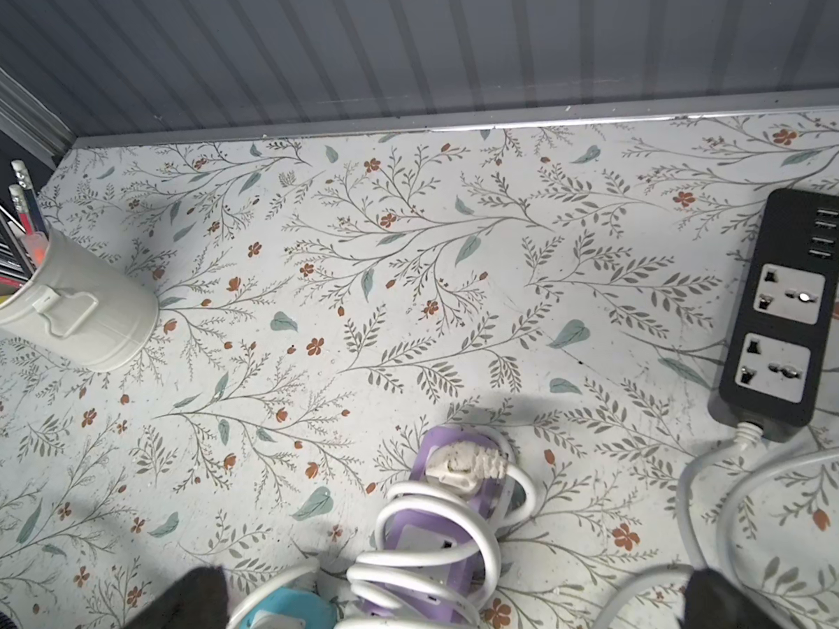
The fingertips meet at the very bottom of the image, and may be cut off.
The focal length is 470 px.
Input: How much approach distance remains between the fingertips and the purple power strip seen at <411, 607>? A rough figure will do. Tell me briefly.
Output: Close to 9 cm.
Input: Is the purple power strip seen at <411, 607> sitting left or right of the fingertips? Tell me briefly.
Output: From what I can see, left.
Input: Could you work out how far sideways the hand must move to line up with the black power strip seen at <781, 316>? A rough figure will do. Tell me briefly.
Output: Close to 20 cm right.
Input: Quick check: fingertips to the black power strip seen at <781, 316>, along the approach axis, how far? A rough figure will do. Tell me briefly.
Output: Approximately 20 cm.
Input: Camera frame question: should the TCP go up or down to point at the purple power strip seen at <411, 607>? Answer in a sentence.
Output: Nudge it down.
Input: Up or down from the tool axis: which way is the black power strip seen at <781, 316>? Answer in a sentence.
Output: Go down.
